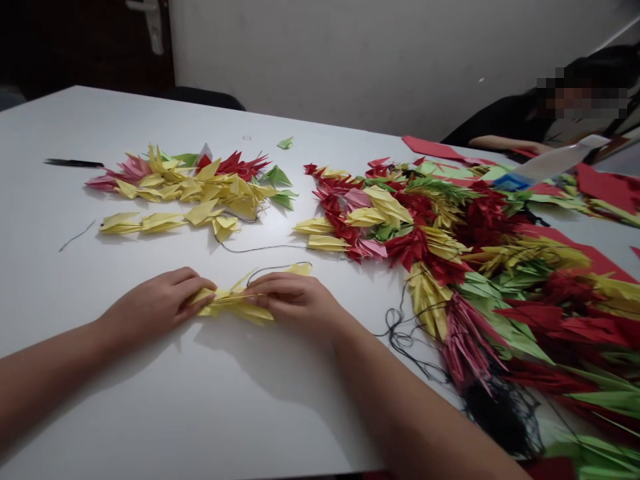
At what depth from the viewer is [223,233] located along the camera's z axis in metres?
0.304

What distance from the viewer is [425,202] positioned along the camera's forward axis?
0.525m

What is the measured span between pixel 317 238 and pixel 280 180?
0.215 metres

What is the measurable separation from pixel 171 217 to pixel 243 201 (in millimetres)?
147

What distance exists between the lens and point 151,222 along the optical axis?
26.4cm

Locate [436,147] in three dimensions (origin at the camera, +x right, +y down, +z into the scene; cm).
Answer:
(49.4, -56.1, 119.8)

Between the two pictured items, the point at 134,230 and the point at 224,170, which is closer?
the point at 134,230

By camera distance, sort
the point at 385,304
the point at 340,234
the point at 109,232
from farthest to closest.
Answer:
the point at 340,234, the point at 385,304, the point at 109,232

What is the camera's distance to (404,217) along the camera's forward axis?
0.451 meters

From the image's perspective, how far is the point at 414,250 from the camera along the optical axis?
40.7 centimetres

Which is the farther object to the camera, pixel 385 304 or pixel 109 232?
pixel 385 304

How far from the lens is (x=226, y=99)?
2.903 ft

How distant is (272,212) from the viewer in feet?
1.307

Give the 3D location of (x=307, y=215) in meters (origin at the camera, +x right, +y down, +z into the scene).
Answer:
(-0.027, -0.064, 0.435)

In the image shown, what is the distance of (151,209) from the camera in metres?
0.293

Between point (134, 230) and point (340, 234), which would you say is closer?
point (134, 230)

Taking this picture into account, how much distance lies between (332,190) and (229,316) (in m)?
0.383

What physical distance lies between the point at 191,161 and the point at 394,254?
0.467m

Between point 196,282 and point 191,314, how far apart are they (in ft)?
0.156

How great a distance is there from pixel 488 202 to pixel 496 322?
0.298 metres

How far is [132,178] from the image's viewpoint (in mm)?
302

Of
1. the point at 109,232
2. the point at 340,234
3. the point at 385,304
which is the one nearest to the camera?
the point at 109,232

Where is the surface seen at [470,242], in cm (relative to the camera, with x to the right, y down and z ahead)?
(27.7, 0.8, 53.5)
